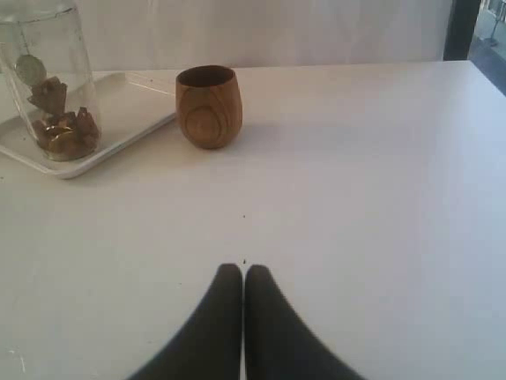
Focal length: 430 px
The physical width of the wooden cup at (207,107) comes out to 71 mm.
